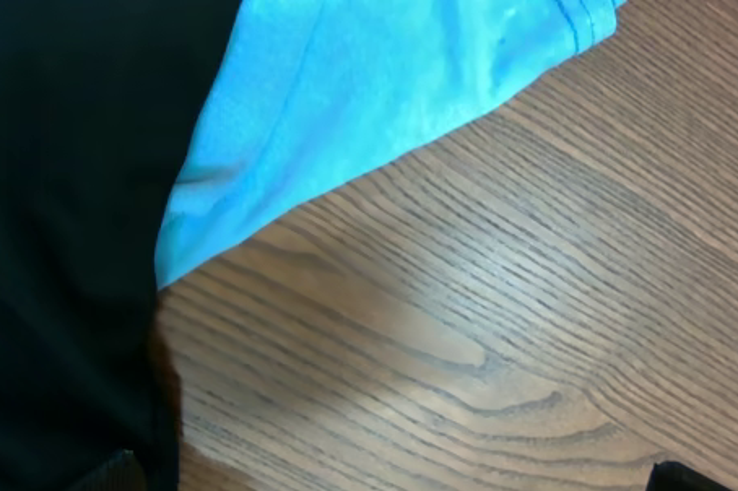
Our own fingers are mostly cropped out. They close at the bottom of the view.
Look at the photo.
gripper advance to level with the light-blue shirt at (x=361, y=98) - 144 millimeters
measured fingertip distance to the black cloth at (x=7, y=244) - 161 millimeters
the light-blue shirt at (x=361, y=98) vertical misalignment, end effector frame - up 50 millimeters
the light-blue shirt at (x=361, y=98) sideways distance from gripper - left 13 millimeters
